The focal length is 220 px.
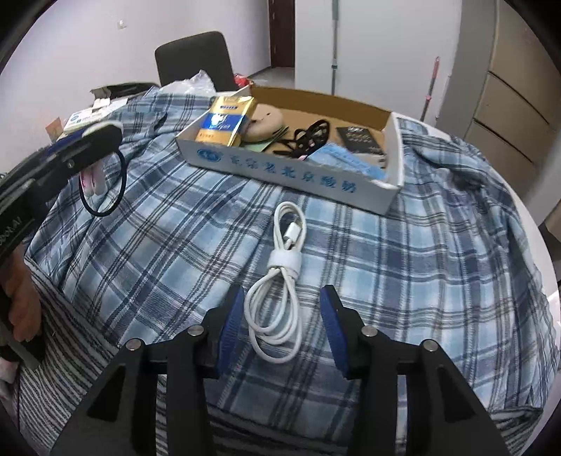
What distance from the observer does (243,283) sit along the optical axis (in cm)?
15.8

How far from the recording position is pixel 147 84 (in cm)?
38.9

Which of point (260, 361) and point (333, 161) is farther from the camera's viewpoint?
point (333, 161)

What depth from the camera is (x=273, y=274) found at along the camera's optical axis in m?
0.148

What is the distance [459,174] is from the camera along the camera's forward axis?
21.1 centimetres

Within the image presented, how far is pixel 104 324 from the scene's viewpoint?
0.422ft

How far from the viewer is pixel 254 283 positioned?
158 millimetres

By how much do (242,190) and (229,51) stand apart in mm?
3039

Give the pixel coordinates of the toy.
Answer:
[93,179]

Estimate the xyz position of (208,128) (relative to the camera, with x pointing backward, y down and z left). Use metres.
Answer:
(-0.226, -0.126, 0.085)

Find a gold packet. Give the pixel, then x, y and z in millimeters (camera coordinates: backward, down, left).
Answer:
(228,119), at (-222, -134, 60)

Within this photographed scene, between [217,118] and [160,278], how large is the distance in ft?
0.623

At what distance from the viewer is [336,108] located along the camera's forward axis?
11.23 inches

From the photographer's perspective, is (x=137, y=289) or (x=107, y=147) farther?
(x=137, y=289)

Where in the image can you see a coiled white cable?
(281, 281)

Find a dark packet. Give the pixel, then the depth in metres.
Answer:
(361,139), 0.233 metres

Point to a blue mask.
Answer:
(351, 163)

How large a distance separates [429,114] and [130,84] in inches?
59.92

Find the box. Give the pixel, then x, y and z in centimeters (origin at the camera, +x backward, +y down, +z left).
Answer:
[291,175], at (-19.7, -5.5, -1.1)

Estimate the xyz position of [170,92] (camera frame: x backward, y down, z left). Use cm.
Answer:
(-31.3, -27.7, 21.1)

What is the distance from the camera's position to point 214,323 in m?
0.082

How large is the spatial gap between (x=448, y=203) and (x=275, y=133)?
0.237 metres
